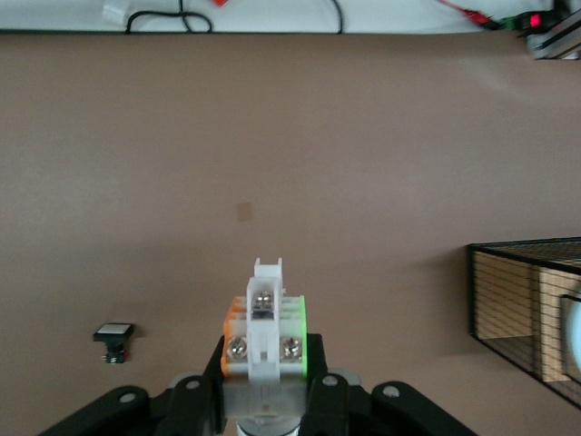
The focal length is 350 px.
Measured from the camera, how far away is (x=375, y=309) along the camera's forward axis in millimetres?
587

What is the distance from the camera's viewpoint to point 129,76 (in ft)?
1.809

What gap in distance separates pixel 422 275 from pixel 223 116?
1.370 ft

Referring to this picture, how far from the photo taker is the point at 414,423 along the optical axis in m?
0.094

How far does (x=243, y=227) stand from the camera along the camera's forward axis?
0.572 meters

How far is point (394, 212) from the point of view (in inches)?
22.85

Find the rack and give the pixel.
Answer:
[526,310]

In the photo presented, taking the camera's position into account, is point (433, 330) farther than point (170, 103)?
Yes

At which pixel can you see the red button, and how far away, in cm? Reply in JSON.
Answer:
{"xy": [535, 20], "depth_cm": 55.4}

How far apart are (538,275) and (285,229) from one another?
0.354m

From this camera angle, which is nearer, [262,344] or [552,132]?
[262,344]

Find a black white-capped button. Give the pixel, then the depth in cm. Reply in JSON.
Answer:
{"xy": [114, 334], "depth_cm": 54.2}

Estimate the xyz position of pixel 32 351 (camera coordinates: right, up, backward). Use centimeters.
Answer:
(-42.5, -21.0, -56.8)

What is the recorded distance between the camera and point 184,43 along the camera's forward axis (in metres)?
0.552

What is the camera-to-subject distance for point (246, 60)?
557 mm

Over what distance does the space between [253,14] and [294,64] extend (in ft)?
0.330

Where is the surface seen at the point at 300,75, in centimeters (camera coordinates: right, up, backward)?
(1.2, 23.4, -56.2)

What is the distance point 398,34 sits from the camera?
0.565 m

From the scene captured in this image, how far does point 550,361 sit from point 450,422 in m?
0.453
